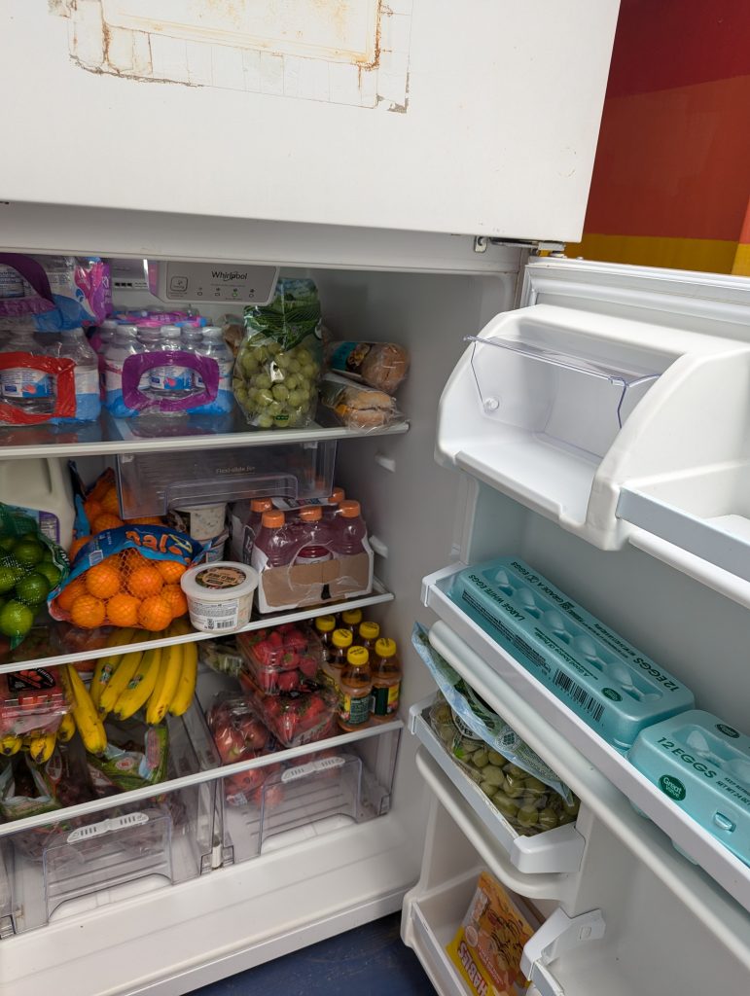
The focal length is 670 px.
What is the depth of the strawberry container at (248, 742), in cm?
158.3
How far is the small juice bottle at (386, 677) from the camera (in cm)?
153.8
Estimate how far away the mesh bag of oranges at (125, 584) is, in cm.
131.4
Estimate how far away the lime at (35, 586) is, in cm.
122.8
